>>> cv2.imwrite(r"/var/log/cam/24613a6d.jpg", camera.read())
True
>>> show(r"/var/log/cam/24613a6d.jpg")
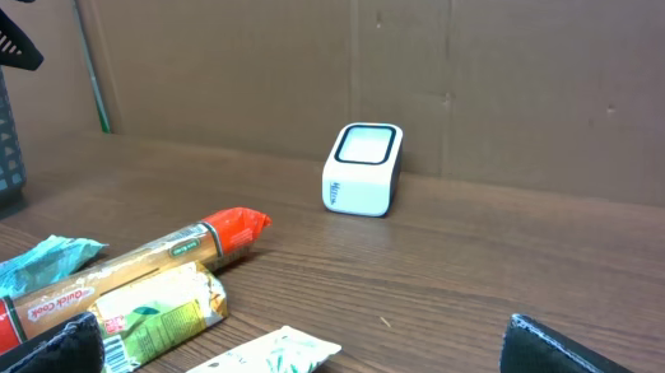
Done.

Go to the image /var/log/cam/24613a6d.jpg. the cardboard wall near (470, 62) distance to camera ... 22.4 in
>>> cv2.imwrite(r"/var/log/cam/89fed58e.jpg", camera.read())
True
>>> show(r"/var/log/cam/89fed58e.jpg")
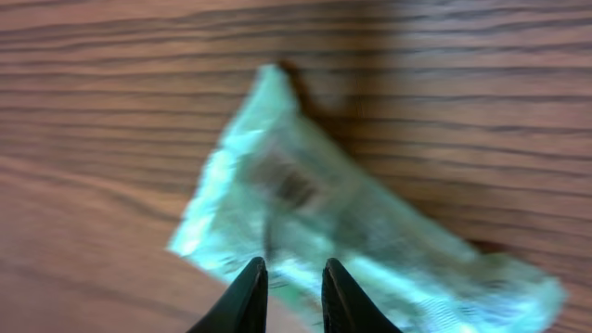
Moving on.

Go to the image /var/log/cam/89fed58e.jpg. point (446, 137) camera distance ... 4.3 in
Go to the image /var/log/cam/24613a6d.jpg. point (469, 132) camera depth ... 23.9 in
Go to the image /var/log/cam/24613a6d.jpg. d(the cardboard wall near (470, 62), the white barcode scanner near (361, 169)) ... 8.4 in
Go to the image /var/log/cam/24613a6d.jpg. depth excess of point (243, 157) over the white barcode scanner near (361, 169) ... 9.8 in
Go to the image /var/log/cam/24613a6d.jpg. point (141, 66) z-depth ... 34.9 in
